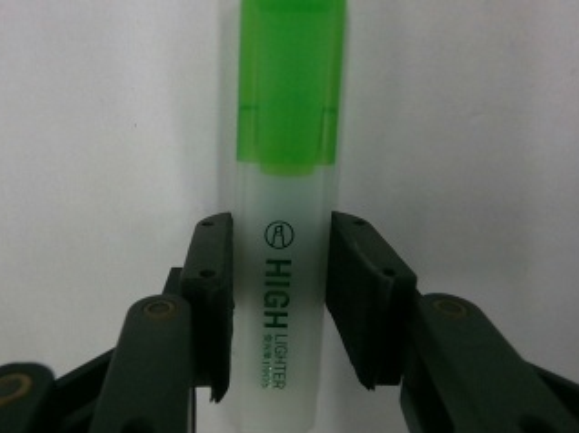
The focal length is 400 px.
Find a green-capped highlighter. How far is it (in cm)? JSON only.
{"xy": [292, 37], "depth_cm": 7.6}
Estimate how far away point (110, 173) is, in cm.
10.9
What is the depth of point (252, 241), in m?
0.087
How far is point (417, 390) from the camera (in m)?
0.068
